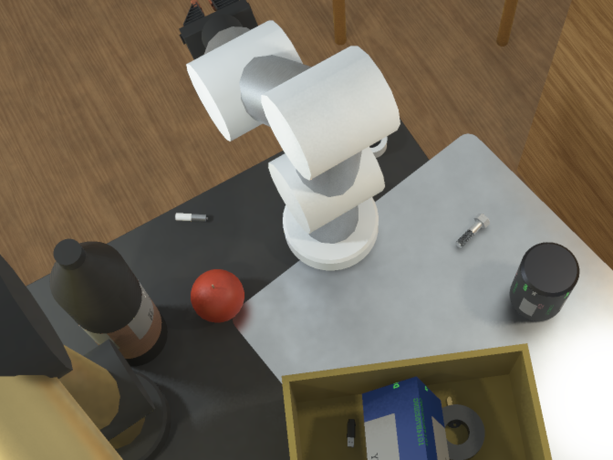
the plug located at (350, 432) depth from viewpoint (metres) ... 1.2
the spot at pixel (65, 118) minus the bolt located at (473, 229) depth (metres) ... 0.9
camera depth of the spot at pixel (45, 292) (metres) ... 1.3
the bottle located at (107, 299) depth from viewpoint (metres) ... 1.0
the spot at pixel (322, 456) range from camera (metres) ... 1.2
